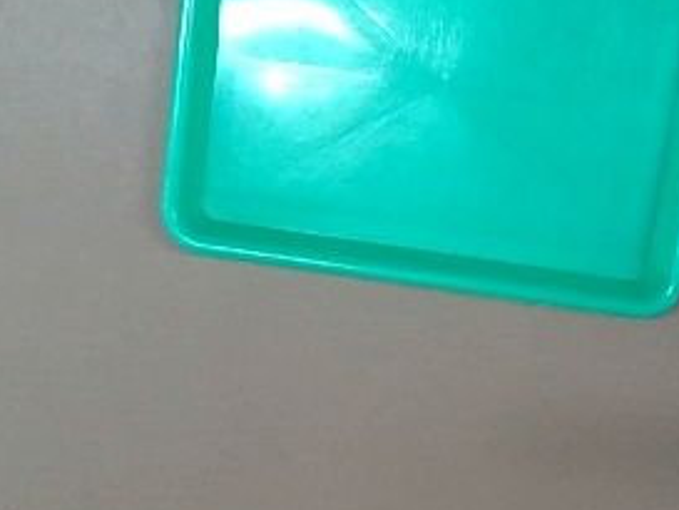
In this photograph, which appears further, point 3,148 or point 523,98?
point 3,148

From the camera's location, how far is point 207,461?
0.673 meters

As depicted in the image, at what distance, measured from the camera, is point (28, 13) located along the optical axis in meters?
0.646

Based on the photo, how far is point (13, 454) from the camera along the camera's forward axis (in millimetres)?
688

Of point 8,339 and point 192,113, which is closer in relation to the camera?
point 192,113

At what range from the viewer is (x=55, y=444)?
684 millimetres

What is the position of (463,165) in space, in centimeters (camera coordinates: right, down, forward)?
(8.1, -5.7, 62.4)

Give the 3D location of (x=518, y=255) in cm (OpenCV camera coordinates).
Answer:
(11.8, 0.0, 62.7)

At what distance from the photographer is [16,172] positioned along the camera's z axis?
66.1 centimetres

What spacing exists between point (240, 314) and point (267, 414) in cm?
7.1

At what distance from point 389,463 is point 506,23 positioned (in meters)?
0.302

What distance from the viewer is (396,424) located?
2.143 ft

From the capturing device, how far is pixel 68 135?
0.654 m

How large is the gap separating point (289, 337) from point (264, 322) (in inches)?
0.76

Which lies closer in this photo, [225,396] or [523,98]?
[523,98]

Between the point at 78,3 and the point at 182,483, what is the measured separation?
0.326m

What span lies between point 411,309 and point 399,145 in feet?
0.355

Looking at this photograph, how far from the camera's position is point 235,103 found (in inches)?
25.09

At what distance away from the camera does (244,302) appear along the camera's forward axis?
25.76 inches

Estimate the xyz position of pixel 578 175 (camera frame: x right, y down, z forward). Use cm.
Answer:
(15.5, -5.1, 61.6)

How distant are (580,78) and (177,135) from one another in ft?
0.843
